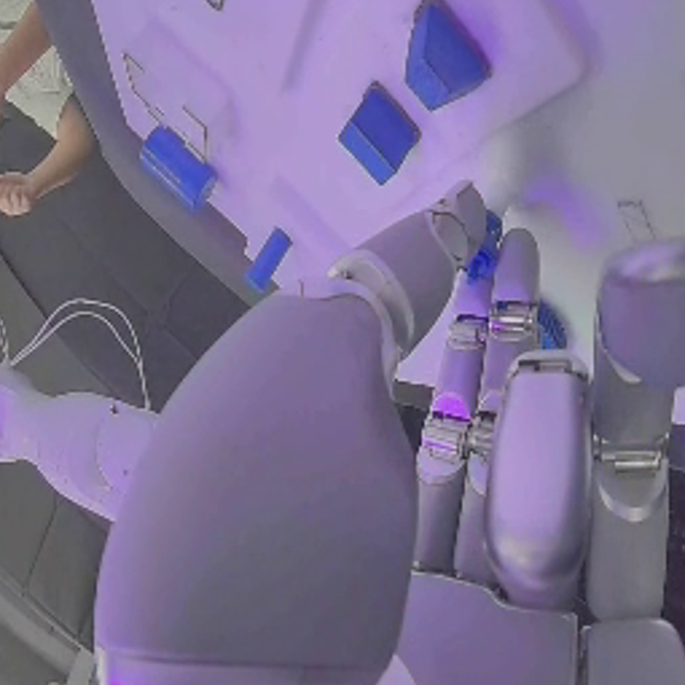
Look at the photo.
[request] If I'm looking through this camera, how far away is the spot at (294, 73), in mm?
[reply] Roughly 140 mm
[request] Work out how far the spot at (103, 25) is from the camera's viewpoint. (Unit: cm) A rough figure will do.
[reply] Roughly 21 cm
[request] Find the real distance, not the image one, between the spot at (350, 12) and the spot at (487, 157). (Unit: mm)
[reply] Roughly 62 mm
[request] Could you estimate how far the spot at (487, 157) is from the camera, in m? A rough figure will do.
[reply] Roughly 0.12 m
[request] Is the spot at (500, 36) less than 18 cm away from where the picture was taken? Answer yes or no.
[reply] Yes
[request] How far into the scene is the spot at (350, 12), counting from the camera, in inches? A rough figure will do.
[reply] Roughly 4 in
